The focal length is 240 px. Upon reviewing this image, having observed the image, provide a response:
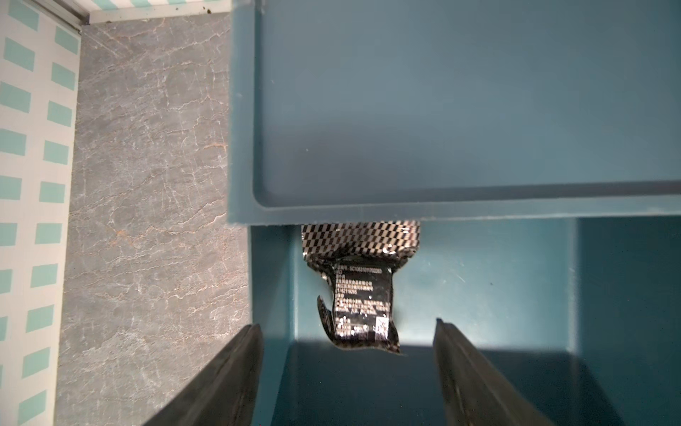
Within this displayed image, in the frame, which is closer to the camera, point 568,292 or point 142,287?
point 568,292

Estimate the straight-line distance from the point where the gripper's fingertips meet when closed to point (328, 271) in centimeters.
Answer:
4.5

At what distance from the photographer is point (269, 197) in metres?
0.092

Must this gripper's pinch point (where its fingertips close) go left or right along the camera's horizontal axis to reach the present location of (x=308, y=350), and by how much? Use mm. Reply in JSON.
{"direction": "left", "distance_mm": 23}

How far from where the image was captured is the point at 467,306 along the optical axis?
14.8 cm

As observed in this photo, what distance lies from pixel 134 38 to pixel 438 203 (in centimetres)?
50.7

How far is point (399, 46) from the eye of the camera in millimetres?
91

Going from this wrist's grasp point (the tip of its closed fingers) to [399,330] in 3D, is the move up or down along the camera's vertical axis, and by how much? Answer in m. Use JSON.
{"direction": "down", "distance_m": 0.023}

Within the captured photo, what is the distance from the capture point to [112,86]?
35.9 centimetres

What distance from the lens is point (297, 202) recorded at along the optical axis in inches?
3.56

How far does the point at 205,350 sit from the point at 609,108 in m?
0.421

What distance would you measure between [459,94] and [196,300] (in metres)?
0.374

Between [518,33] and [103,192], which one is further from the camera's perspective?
[103,192]

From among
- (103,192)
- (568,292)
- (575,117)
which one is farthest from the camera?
(103,192)

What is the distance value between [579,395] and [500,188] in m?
0.145

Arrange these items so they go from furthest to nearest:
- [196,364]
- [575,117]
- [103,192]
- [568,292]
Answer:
[103,192]
[196,364]
[568,292]
[575,117]

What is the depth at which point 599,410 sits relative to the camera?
0.127m

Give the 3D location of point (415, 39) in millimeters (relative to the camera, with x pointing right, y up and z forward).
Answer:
(27, 60, 91)

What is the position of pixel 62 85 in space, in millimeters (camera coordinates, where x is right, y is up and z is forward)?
(-441, 178, 372)

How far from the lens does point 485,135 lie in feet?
0.284

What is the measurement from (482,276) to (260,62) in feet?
0.529

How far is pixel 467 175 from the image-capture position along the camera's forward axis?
0.282 feet

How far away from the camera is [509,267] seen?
0.481ft

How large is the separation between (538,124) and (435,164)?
0.039 metres

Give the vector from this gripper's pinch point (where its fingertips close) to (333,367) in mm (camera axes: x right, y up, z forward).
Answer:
(-7, -47, 58)

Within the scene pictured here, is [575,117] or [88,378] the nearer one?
[575,117]

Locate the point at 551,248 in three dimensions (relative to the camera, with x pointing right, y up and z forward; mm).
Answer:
(126, -24, 145)
